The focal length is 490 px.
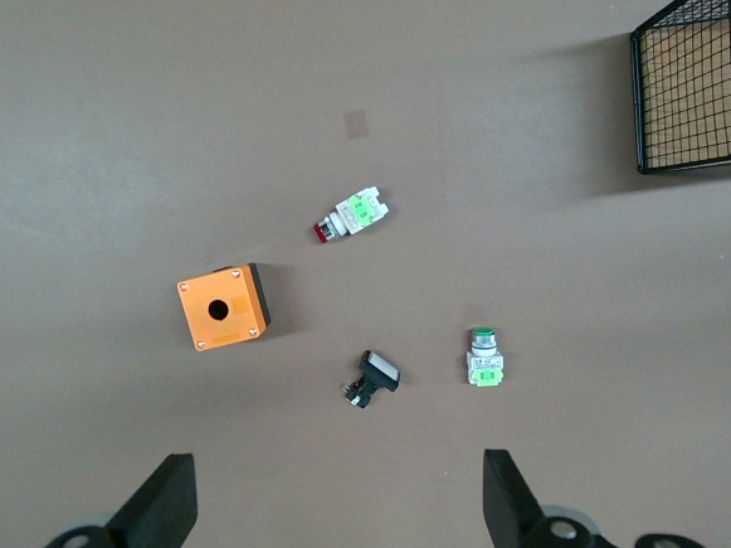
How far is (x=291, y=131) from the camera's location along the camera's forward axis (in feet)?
1.81

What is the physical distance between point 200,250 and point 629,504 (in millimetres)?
617

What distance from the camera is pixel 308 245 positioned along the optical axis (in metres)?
0.57

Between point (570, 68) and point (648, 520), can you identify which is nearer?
point (570, 68)

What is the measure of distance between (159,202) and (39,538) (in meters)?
0.46

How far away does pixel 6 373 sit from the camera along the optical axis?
0.59m

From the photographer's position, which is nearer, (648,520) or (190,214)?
(190,214)

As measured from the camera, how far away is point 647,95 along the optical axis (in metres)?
0.54

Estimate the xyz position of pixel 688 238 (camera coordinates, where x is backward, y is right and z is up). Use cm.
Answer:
(-56.2, 38.0, 4.1)

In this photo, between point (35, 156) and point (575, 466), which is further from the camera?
point (575, 466)

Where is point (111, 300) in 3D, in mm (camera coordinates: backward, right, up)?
(-579, -301, -31)

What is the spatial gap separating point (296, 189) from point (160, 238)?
6.65 inches

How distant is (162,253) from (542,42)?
494 mm

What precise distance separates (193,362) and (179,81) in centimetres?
32.4

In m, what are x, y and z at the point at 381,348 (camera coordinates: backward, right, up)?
(-0.583, 0.020, -0.089)

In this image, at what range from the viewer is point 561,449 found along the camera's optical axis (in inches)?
23.49

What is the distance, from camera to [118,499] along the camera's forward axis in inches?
24.06

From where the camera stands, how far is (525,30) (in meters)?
0.54

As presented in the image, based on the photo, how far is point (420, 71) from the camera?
1.782 ft

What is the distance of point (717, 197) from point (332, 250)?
1.484ft

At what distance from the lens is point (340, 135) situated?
553mm
